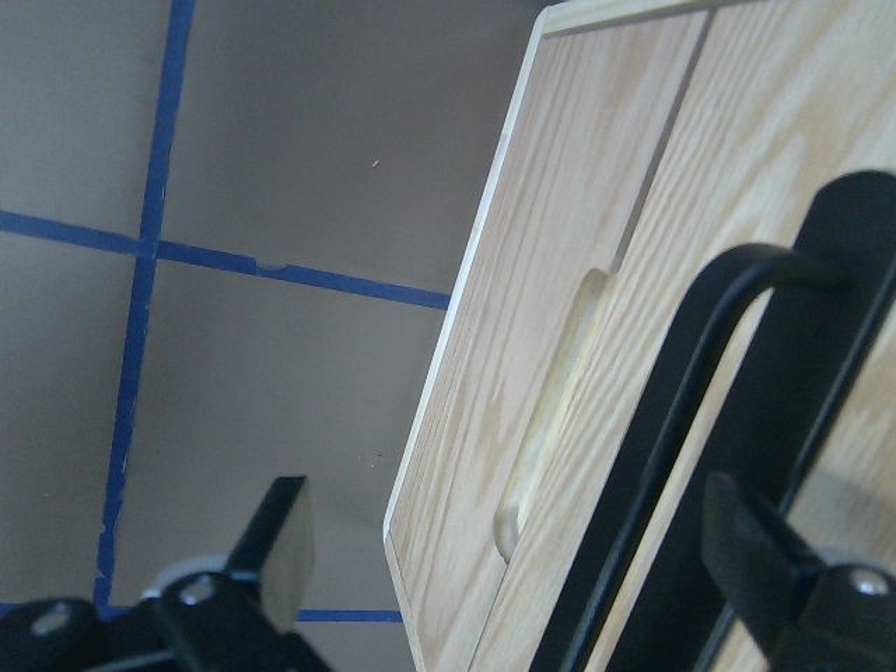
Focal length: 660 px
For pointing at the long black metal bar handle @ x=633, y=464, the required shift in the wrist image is up.
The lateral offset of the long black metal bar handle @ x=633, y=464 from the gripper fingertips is 0.028 meters right.
